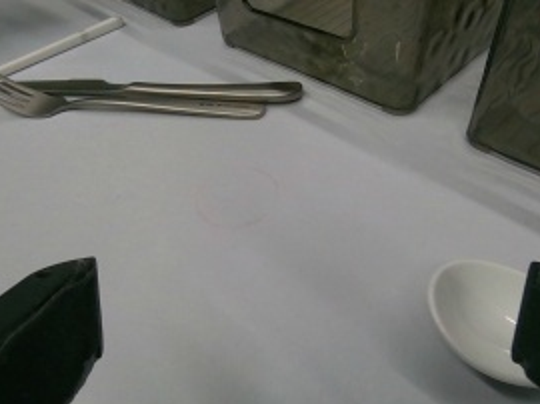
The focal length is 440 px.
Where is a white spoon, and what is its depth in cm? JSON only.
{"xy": [475, 295], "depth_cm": 14.8}
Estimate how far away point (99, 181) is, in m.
0.225
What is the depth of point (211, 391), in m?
0.148
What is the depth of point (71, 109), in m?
0.271
